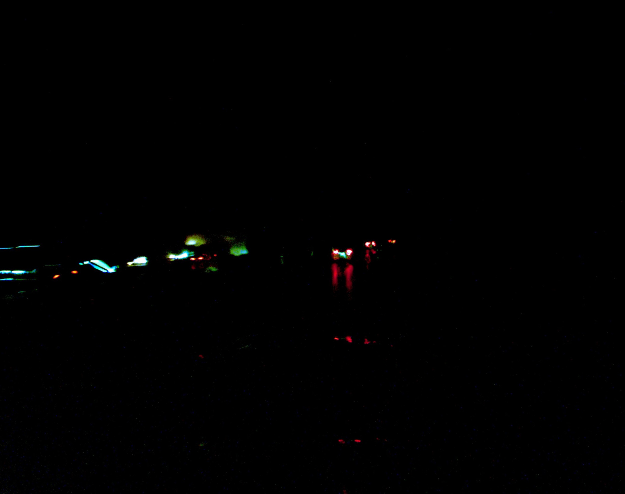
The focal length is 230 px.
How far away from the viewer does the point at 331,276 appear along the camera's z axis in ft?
37.5

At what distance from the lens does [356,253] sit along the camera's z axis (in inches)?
767

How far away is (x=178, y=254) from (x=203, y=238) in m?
1.21

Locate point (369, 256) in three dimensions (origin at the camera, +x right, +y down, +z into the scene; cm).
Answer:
(987, 198, 4404)

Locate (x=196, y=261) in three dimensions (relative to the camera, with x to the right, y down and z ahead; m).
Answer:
(-19.49, 2.46, 37.84)

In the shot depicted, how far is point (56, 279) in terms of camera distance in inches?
555

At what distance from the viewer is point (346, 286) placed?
880cm

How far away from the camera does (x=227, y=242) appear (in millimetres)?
10474

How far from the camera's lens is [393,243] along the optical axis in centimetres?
5987

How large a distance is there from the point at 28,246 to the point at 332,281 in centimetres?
3662

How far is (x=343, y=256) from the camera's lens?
19.5 m

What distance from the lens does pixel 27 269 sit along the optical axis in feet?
83.7

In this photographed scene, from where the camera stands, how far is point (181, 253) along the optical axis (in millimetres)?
9941

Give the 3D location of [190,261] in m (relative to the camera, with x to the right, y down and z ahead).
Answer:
(-20.30, 2.48, 37.63)

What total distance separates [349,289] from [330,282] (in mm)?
1617
